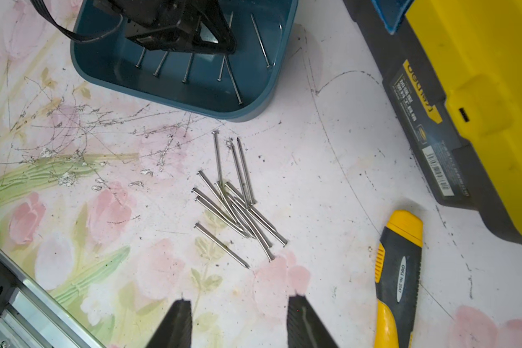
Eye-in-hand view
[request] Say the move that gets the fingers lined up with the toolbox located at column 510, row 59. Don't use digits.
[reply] Right five inches / up three inches
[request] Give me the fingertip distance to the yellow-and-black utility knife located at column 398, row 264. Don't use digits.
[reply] Nine inches
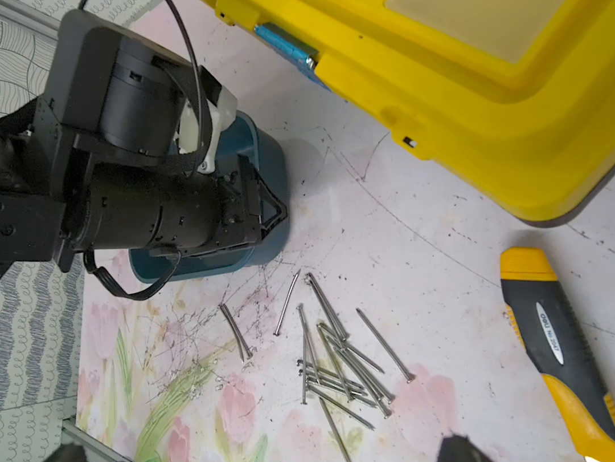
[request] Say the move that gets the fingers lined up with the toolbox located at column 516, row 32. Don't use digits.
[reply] Right four inches / up four inches
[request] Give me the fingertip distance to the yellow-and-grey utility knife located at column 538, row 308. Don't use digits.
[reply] Ten inches
